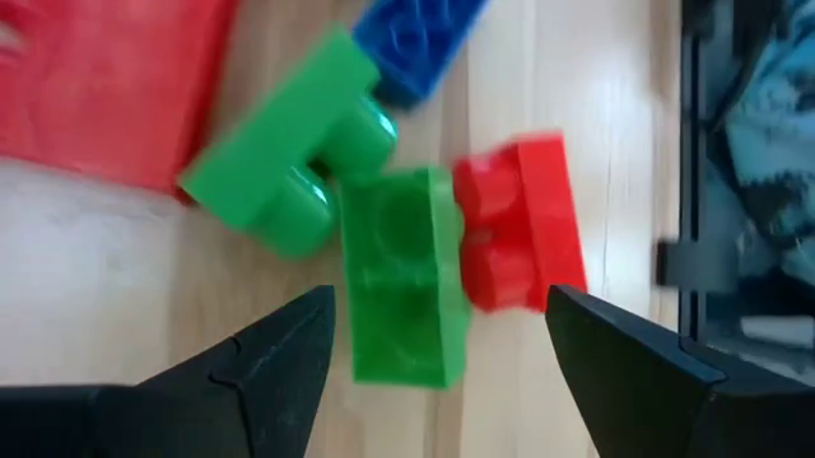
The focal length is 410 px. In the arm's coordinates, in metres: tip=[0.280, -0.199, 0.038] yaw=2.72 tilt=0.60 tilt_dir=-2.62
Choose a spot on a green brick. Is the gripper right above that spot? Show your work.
Green brick: at (409, 304)
Where the gripper would land: (438, 303)
Error right in the image: about -0.007 m
Error up in the image: about 0.000 m
Image right, in the arm's axes = (cos(yaw), sin(yaw)) = (cos(2.72), sin(2.72)) = (-0.912, 0.409)
Image up, in the arm's axes = (-sin(yaw), cos(yaw)) = (-0.409, -0.912)
Move = error right * image right + error up * image up = -0.007 * (-0.912, 0.409) + 0.000 * (-0.409, -0.912) = (0.006, -0.003) m
New position = tip + move = (0.280, -0.199) + (0.006, -0.003) = (0.286, -0.202) m
Length of the move = sqrt(0.006^2 + (-0.003)^2) = 0.007 m
Lined up (within 0.02 m)? 0.007 < 0.02, so yes
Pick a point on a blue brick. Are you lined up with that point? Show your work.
Blue brick: at (411, 32)
Where the gripper would land: (438, 303)
Error right in the image: about -0.001 m
Error up in the image: about 0.092 m
Image right, in the arm's axes = (cos(yaw), sin(yaw)) = (cos(2.72), sin(2.72)) = (-0.912, 0.409)
Image up, in the arm's axes = (-sin(yaw), cos(yaw)) = (-0.409, -0.912)
Move = error right * image right + error up * image up = -0.001 * (-0.912, 0.409) + 0.092 * (-0.409, -0.912) = (-0.037, -0.084) m
New position = tip + move = (0.280, -0.199) + (-0.037, -0.084) = (0.243, -0.283) m
Length of the move = sqrt((-0.037)^2 + (-0.084)^2) = 0.092 m
Lined up (within 0.02 m)? 0.092 >= 0.02, so no
